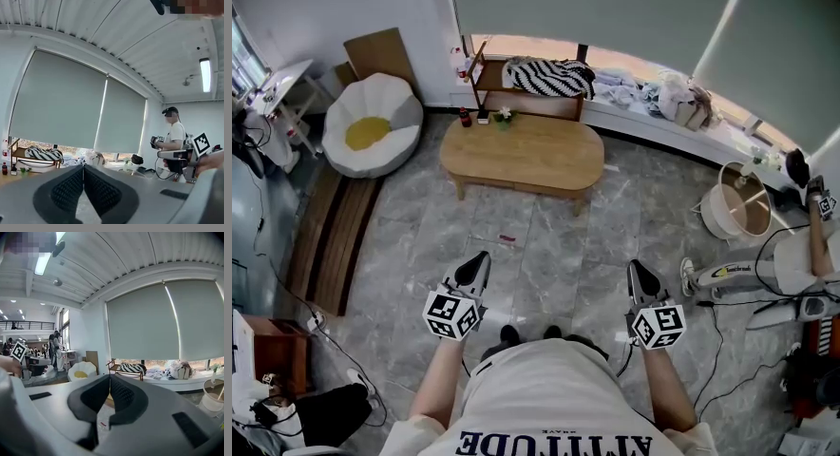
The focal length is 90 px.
What is the Euclidean distance between pixel x=130, y=55 and pixel x=152, y=109 in metres? Just the number. 1.85
Measure pixel x=98, y=110 to pixel x=142, y=118, straight line. Report lengths in metres. Just the number. 1.67
What's the depth of pixel x=130, y=55 in this frame in metres? Just the number. 1.88
what is distance of pixel x=98, y=110 to the camera
Report lengths in metres. Just the number. 1.91
By how much does the camera's distance to pixel x=118, y=82 exceed its distance to pixel x=35, y=63 in metres? Just the number. 1.22
Can you estimate how far pixel x=35, y=63 is from pixel x=144, y=140 in metres? Just the number. 3.55
Check whether the distance from the camera to pixel x=142, y=118 exceeds 5 m. Yes or no? no
